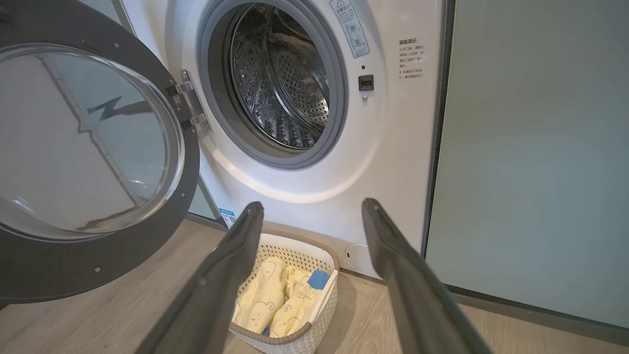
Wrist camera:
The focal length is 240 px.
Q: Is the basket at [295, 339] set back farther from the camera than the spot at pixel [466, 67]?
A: Yes
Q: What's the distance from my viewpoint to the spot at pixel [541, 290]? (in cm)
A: 39.4 cm
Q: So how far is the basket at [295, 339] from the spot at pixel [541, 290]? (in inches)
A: 16.8 in
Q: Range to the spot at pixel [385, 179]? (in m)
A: 0.413 m
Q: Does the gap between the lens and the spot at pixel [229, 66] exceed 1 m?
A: No
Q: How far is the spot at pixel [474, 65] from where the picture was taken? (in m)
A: 0.274 m
